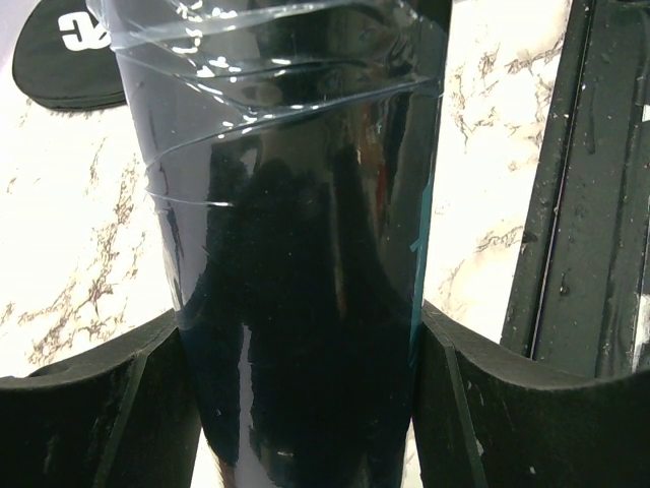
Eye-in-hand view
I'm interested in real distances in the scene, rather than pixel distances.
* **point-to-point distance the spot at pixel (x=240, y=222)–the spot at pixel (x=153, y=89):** 3 centimetres
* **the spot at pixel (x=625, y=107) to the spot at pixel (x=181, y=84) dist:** 39 centimetres
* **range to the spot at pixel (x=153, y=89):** 7 centimetres
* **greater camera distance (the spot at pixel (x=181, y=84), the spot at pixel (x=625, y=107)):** the spot at pixel (x=625, y=107)
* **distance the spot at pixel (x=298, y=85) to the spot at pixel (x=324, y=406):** 7 centimetres
